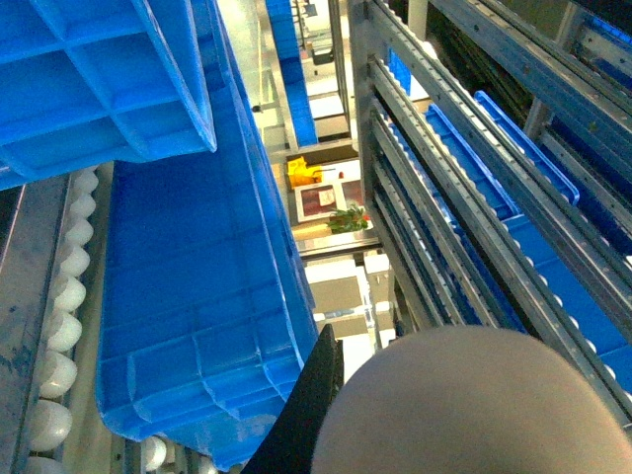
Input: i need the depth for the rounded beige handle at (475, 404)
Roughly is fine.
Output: 67mm
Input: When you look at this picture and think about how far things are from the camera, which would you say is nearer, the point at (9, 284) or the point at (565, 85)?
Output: The point at (9, 284)
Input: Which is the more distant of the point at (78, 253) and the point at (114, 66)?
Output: The point at (78, 253)
